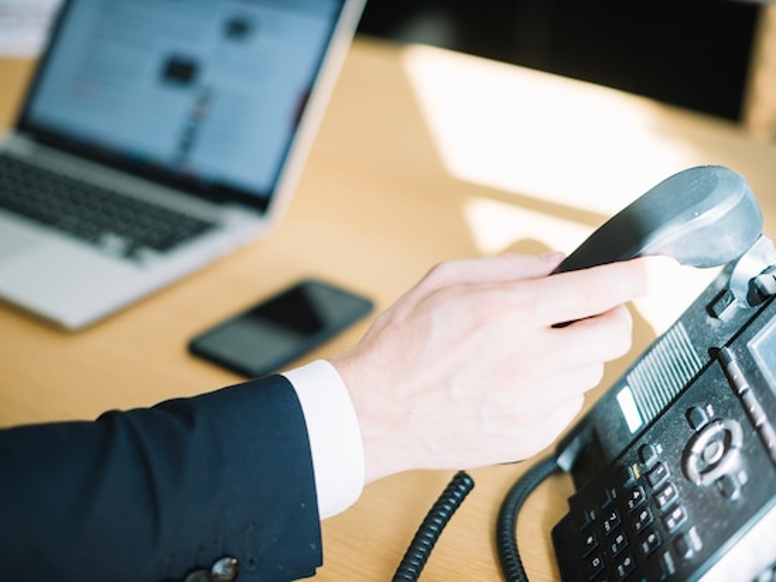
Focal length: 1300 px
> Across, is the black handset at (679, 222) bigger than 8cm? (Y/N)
N
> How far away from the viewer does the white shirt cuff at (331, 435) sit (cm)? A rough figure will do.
It's about 70cm away.
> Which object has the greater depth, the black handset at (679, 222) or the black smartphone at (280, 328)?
It's the black smartphone.
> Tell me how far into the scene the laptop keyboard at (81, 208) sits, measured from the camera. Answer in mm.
The depth is 1021mm.
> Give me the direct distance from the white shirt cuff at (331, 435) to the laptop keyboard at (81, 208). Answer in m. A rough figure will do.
~0.40m
